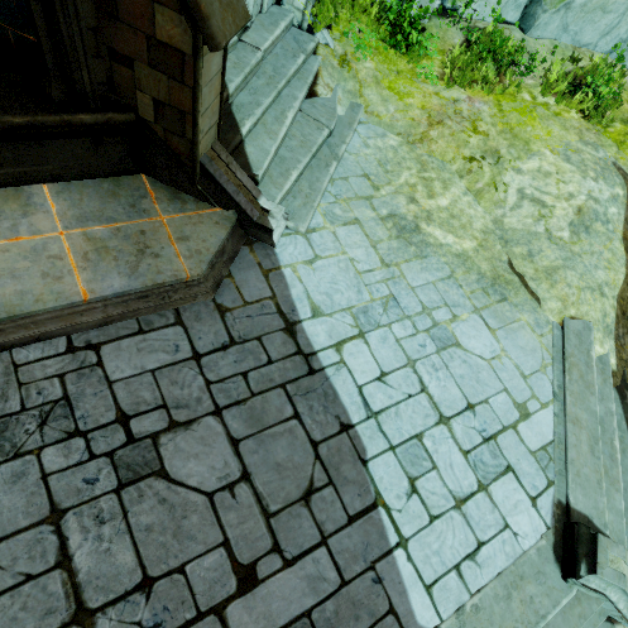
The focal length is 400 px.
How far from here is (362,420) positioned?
4.97m

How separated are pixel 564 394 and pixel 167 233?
6213 millimetres

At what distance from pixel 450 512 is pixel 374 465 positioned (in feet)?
3.58

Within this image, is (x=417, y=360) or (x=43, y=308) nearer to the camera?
(x=43, y=308)

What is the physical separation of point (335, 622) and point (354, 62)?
30.6ft

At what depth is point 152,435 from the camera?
424 cm

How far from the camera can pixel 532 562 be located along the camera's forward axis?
179 inches

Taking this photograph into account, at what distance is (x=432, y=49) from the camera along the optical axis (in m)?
9.48

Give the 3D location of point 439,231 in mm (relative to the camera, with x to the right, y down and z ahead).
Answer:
(2229, -1422, 7212)

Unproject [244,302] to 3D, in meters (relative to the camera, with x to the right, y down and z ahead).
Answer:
(-0.90, -0.12, 5.37)

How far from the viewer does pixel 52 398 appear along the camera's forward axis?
4185 mm

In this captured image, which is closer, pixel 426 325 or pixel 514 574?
pixel 514 574

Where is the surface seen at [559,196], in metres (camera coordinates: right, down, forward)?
(4.86, -2.29, 8.01)

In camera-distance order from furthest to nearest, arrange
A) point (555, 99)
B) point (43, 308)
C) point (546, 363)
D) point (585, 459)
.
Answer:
point (555, 99) → point (546, 363) → point (585, 459) → point (43, 308)

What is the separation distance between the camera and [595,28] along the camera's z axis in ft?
33.9

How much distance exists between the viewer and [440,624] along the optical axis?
3.96 metres

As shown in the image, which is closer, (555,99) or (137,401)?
(137,401)

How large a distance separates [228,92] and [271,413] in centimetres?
475

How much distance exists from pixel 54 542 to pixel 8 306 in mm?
2358

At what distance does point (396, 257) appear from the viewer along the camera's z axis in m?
6.59

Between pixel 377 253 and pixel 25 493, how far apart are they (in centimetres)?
529

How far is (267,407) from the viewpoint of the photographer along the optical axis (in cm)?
472

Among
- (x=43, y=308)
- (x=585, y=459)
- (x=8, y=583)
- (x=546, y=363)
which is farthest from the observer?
(x=546, y=363)
